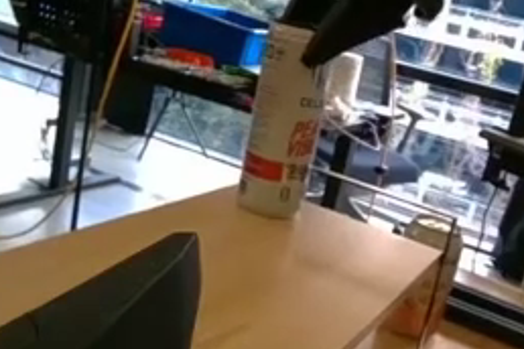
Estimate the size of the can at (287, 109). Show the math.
Physical span ~ 15.1 cm
Edge pixels: (268, 215), (303, 28)
Span in pixels = sqrt((303 - 268)**2 + (215 - 28)**2) = 190 px
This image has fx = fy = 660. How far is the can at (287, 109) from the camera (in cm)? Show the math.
Depth = focal length * physical span / span in pixels = 660 * 15.1 / 190 = 52.5 cm
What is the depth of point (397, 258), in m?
0.505
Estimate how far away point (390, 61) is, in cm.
307.8
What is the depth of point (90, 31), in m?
2.515
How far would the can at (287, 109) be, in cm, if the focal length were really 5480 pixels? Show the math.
Depth = focal length * physical span / span in pixels = 5480 * 15.1 / 190 = 435.5 cm
